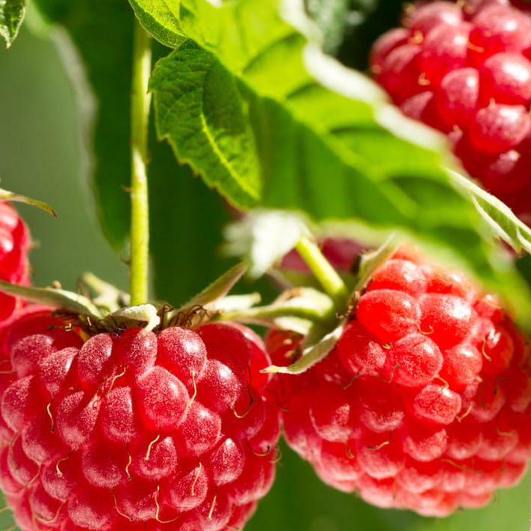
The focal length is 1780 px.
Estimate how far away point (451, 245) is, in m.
0.098
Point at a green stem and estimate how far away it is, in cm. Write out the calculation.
Position in the image: (141, 169)
Opposite edges: (138, 24), (138, 302)
Size in the image = 302 - 24 = 278 px
True size ≈ 1.9 cm
Distance from the camera = focal length × true size / size in the image = 1780 × 1.9 / 278 = 12.2 cm
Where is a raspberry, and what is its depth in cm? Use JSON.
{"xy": [134, 446], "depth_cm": 11.9}
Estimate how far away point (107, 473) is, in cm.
11.9
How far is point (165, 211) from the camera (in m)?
0.160
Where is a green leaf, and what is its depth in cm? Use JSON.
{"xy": [298, 120], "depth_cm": 10.6}
